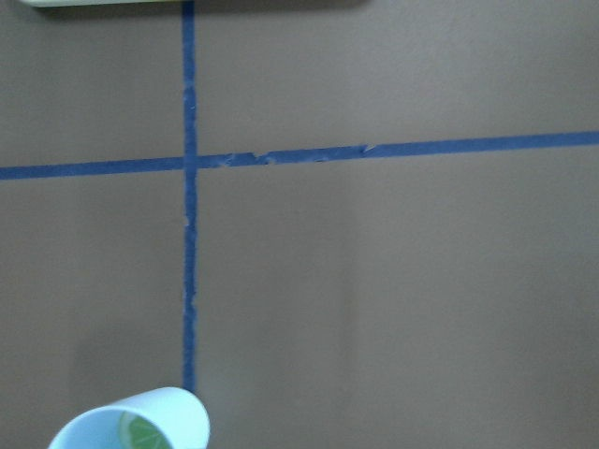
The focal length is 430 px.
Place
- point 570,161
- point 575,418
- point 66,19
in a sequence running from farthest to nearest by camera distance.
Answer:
point 66,19 > point 570,161 > point 575,418

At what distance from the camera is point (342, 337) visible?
0.30 m

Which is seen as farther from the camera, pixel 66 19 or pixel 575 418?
pixel 66 19

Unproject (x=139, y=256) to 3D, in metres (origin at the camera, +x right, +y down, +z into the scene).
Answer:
(-0.118, 0.025, 0.318)

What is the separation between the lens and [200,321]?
1.017ft

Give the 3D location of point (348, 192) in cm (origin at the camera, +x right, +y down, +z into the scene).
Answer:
(3.5, -2.2, 31.5)

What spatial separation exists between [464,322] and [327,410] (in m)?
0.11

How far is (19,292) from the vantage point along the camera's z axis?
321 millimetres

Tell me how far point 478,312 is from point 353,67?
0.20 m

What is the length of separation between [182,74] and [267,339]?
0.21 meters

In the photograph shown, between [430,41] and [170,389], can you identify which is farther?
[430,41]

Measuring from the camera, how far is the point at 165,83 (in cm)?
33.3

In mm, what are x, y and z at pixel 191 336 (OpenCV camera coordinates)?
(-78, 81, 309)

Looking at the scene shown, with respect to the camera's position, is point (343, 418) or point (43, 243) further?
point (43, 243)

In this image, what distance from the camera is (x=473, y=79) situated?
319 mm

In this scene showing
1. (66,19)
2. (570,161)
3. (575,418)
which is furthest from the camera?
(66,19)

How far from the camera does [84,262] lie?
0.32m

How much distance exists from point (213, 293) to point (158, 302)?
0.134ft

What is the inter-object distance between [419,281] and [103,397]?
23.9 cm

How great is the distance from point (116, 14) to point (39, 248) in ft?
0.63

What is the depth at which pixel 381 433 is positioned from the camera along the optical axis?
11.57 inches

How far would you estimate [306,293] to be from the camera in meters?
0.31

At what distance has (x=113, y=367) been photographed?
31.0 centimetres
